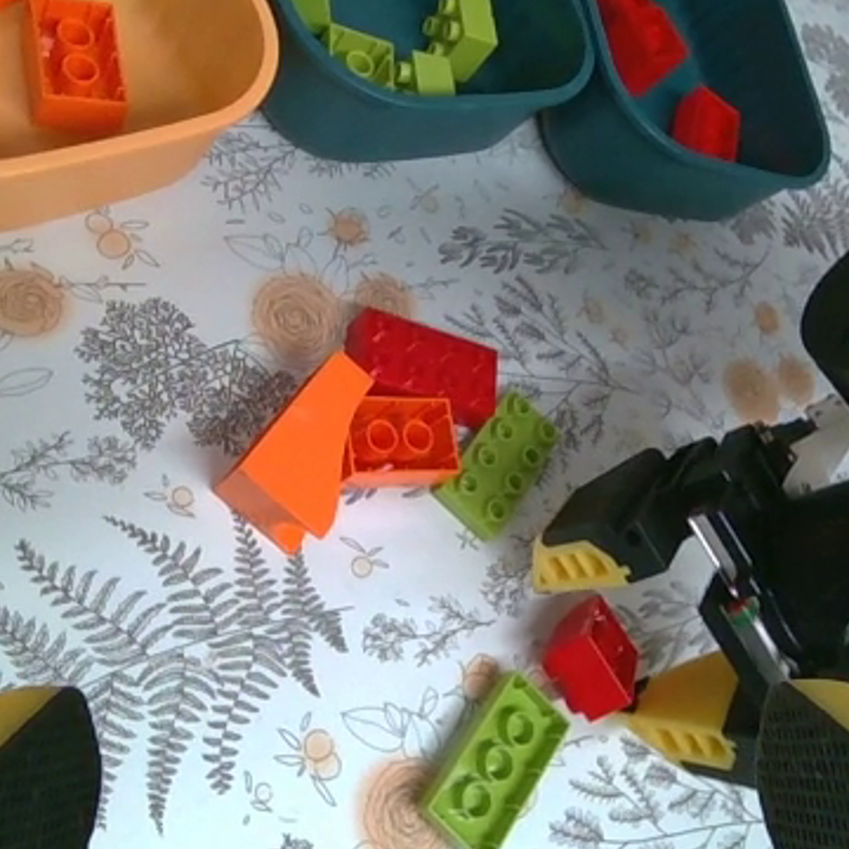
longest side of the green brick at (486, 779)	63 mm
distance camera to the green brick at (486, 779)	334 mm
